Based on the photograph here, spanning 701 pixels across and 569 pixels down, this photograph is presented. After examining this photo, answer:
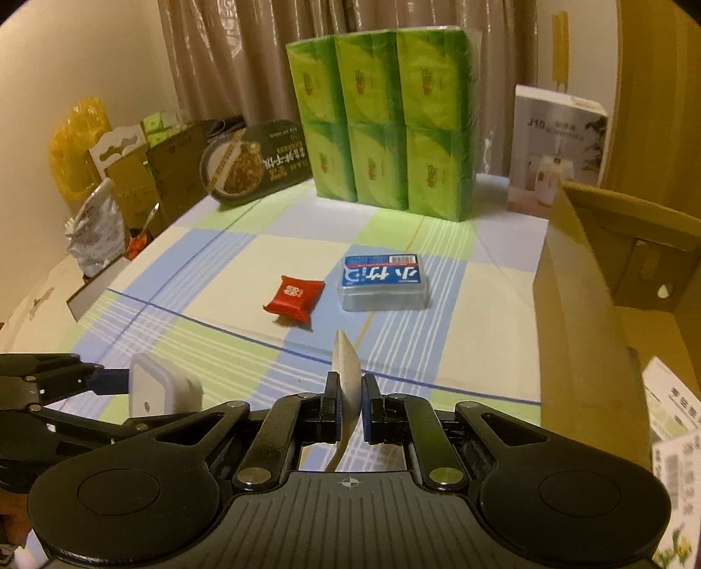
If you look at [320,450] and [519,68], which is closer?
[320,450]

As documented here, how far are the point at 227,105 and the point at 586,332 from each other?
1.841 m

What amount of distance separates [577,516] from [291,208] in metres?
0.515

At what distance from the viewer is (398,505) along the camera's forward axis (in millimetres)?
48

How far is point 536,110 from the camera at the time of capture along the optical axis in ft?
1.041

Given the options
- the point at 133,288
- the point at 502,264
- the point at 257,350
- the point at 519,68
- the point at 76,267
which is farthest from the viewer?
the point at 76,267

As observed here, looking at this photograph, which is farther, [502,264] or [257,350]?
[502,264]

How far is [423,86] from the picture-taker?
1.040 ft

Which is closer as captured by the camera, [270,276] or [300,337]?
[300,337]

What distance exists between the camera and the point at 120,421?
0.804 ft

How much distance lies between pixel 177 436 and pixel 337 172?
46.0 centimetres

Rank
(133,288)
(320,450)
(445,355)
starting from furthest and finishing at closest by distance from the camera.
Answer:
1. (133,288)
2. (445,355)
3. (320,450)

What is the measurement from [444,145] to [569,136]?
17.7 centimetres

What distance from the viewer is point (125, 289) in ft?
1.324

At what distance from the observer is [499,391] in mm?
238

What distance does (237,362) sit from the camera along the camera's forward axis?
0.962ft

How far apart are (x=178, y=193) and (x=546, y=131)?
1.178m

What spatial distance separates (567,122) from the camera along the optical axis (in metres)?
0.304

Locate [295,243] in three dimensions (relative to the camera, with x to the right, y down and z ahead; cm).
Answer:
(-7.1, -7.9, 42.6)

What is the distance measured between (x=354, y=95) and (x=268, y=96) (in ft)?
4.254

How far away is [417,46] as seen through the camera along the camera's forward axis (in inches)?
11.07

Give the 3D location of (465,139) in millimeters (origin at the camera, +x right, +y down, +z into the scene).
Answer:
(140, -197, 344)

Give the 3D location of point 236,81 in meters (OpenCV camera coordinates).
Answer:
(-0.559, -1.097, 1.290)
